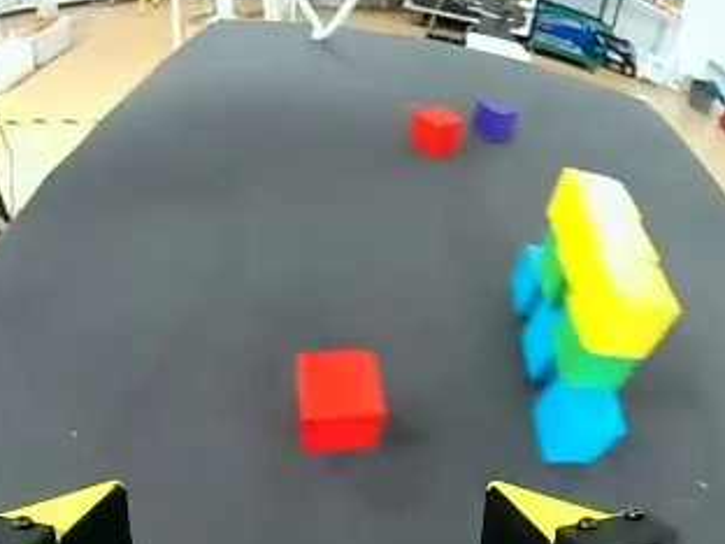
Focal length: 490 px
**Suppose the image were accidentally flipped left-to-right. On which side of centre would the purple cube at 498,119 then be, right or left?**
left

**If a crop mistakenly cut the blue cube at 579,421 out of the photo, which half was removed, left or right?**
right

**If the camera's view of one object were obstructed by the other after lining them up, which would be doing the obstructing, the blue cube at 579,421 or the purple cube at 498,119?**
the blue cube

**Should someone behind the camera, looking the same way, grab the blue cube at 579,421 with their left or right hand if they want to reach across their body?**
left

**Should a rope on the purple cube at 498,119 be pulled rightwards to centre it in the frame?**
no

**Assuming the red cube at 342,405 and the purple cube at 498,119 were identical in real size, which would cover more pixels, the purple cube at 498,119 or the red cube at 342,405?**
the red cube

